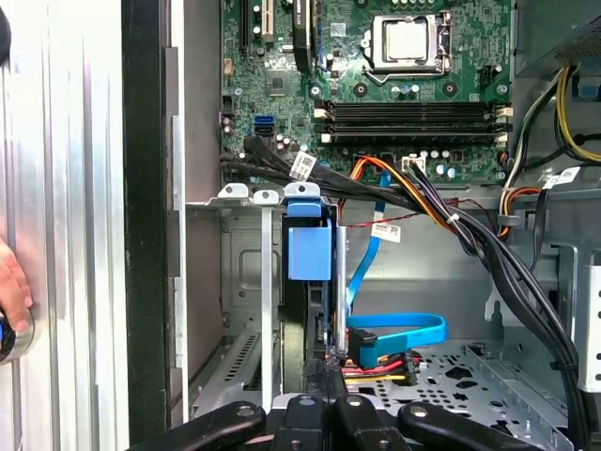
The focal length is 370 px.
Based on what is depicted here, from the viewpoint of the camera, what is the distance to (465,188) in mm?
322

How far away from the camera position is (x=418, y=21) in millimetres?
307

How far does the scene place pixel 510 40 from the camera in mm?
310

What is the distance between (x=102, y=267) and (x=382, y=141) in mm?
282

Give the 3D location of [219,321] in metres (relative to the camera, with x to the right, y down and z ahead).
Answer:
(-0.068, 0.078, 0.318)

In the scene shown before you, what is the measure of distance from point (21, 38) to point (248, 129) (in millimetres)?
240

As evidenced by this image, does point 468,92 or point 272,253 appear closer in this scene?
point 272,253

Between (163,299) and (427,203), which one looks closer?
(163,299)

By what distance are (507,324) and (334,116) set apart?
0.689 ft

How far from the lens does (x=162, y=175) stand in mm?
170

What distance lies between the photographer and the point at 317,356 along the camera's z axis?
19.0cm

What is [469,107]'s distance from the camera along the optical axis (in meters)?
0.305

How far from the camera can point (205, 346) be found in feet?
0.896

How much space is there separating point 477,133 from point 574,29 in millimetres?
84

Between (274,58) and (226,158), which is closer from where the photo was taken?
(226,158)

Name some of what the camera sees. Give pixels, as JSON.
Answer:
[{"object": "blue data cable", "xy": [423, 334]}]

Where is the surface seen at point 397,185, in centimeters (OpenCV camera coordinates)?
(7.5, -3.4, 28.4)

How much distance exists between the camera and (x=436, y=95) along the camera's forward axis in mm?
311
